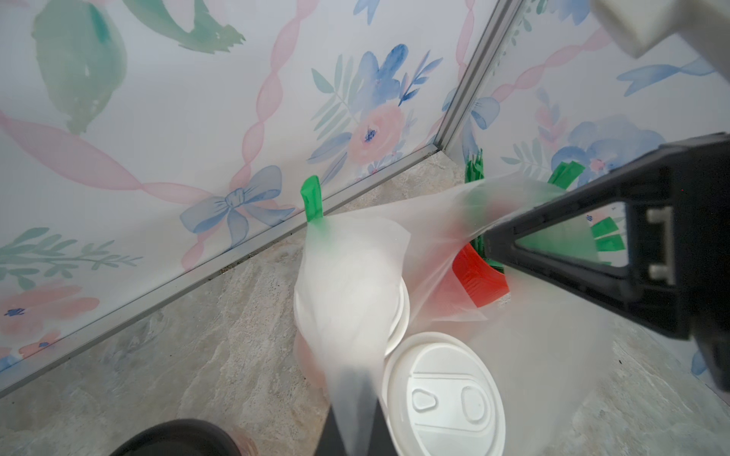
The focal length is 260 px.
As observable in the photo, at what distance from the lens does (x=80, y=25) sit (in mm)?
167

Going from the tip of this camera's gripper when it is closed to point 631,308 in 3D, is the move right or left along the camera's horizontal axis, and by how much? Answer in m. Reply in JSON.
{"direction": "right", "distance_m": 0.115}

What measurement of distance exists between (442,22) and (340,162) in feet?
0.819

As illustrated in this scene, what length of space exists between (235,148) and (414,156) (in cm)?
38.5

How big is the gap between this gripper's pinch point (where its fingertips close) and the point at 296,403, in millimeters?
266

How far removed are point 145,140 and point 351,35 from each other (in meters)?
0.240

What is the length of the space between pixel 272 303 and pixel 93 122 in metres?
0.251

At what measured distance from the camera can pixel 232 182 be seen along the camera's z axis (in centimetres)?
33.1

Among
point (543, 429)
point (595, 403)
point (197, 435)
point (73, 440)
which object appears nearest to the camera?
point (197, 435)

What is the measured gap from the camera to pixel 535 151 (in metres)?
0.513

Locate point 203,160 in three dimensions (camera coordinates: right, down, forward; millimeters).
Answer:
(-175, -75, 287)

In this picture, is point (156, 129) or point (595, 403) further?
point (595, 403)

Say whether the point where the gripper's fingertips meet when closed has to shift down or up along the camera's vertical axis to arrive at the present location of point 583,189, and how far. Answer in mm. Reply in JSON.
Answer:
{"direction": "up", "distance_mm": 69}

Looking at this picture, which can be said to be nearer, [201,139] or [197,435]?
[197,435]

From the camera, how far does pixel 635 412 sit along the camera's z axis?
0.373 meters

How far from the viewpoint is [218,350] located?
32.0 centimetres

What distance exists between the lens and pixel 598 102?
16.20 inches

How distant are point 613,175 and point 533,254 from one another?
4.6 centimetres

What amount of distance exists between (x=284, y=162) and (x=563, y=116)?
0.489m

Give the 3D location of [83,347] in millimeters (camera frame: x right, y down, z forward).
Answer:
(-325, 128, 300)

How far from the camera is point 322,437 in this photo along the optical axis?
63 millimetres

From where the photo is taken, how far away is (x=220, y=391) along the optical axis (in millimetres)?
300

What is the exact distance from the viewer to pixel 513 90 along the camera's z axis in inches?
19.64

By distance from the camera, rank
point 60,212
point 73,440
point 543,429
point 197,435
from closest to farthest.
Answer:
point 197,435, point 60,212, point 73,440, point 543,429

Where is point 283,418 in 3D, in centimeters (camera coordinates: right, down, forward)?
(-8.8, 20.4, 29.7)

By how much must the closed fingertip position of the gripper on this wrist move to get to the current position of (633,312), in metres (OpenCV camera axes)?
(0.115, -0.019, 0.012)
